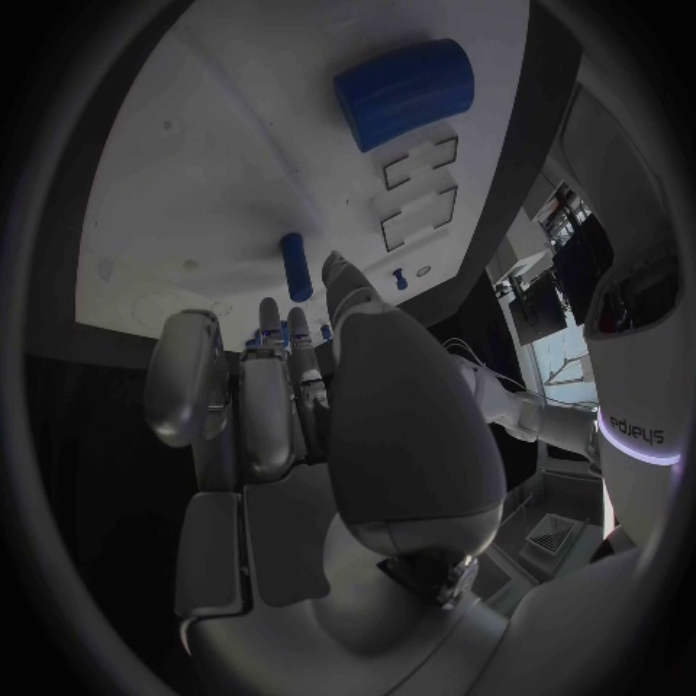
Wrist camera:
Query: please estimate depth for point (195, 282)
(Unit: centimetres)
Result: roughly 11.7 cm
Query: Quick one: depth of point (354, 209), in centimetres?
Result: roughly 13.8 cm
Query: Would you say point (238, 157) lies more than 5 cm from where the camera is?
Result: yes
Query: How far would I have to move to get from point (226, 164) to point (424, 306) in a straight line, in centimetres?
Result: roughly 44.7 cm
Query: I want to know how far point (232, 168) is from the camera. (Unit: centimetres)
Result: roughly 7.1 cm
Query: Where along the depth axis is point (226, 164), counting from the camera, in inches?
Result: roughly 2.7 in
